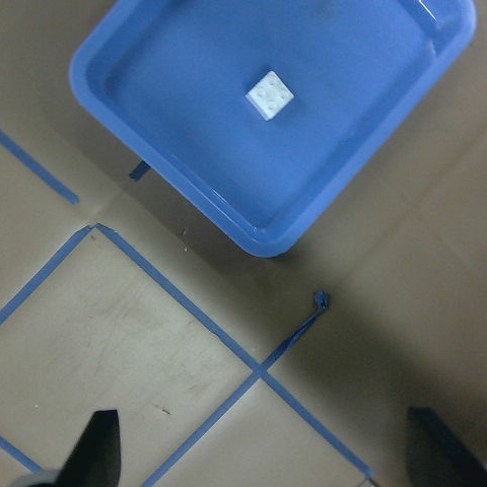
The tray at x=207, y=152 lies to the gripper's left.
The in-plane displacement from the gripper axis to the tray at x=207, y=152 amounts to 0.04 meters to the left and 0.11 meters up.
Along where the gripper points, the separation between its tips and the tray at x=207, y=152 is 0.33 meters.
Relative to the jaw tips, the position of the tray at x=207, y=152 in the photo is higher.
